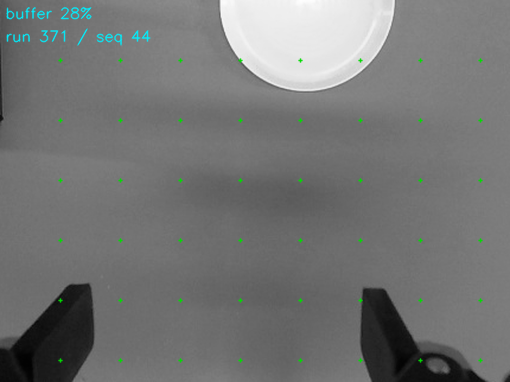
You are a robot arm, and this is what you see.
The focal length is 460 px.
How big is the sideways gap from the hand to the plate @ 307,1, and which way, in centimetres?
From here, 6.4 cm right.

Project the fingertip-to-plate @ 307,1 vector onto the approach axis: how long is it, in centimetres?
The plate @ 307,1 is 35.4 cm ahead.

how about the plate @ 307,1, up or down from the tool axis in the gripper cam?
Direction: up.

